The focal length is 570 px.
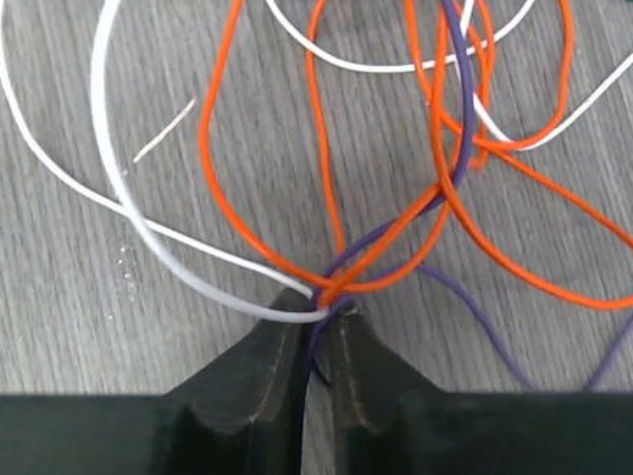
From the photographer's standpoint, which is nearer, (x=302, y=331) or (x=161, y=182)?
(x=302, y=331)

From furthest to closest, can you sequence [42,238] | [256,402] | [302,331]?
[42,238] → [302,331] → [256,402]

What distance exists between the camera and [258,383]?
8.6cm

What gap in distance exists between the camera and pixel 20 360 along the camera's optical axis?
0.15 meters

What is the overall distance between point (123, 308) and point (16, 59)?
0.247 ft

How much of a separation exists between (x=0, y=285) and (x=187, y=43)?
0.08 meters

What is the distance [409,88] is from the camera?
160 millimetres

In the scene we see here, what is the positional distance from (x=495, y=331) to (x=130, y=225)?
10.4cm

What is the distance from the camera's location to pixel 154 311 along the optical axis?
15.0cm

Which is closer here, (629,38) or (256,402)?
(256,402)

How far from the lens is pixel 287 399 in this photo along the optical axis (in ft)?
0.28

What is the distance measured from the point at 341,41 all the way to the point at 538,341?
3.97 inches

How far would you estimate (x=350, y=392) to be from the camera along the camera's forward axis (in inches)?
3.25

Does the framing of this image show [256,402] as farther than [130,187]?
No

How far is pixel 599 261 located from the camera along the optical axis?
157 millimetres

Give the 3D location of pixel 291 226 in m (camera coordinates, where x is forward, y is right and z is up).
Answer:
(0.155, -0.007, 0.003)

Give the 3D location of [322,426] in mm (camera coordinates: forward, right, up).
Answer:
(149, 2, -50)

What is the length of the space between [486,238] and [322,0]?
0.265 feet

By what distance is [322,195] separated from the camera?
0.16 metres

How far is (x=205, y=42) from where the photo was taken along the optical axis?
0.522 ft

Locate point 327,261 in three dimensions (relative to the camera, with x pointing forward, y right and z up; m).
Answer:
(0.154, 0.003, -0.006)

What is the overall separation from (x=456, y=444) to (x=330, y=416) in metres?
0.12

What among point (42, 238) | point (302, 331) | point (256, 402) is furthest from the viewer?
point (42, 238)
